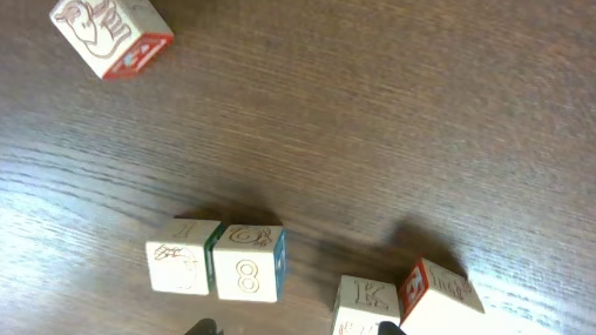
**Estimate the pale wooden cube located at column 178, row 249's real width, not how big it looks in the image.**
~3.4 centimetres

